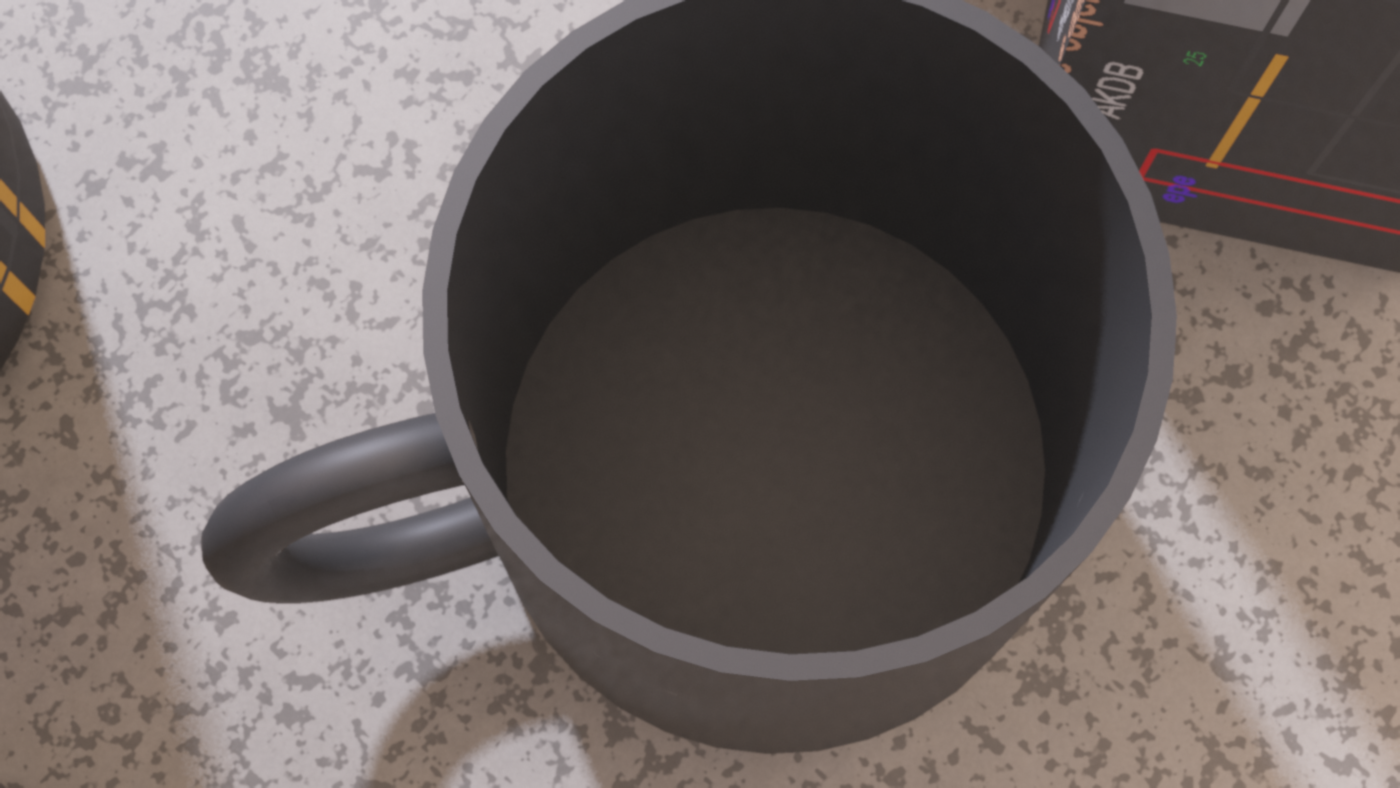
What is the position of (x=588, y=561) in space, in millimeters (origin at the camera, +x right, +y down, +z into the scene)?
(-17, 26, 317)

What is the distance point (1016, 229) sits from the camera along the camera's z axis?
295mm

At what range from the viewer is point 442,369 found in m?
0.243

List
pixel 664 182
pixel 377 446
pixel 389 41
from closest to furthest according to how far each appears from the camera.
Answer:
pixel 377 446 < pixel 664 182 < pixel 389 41

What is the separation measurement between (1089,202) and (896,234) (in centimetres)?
7.0

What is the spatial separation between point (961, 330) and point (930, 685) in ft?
0.257

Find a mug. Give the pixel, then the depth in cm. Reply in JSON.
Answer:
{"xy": [761, 366], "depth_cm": 32.6}

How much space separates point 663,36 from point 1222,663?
13.4cm

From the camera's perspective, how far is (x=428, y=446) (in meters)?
0.251

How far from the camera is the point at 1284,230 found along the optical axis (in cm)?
32.8

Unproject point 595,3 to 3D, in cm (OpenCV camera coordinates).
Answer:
(-1.8, -6.7, 34.8)

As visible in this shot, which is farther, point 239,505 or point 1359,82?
point 1359,82

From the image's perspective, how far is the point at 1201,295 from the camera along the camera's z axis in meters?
0.333

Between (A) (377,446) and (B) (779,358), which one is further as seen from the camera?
(B) (779,358)

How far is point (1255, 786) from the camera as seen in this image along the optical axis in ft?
1.023

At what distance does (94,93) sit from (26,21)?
0.018m

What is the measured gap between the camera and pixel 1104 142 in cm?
25.1

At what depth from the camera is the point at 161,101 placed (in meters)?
0.343
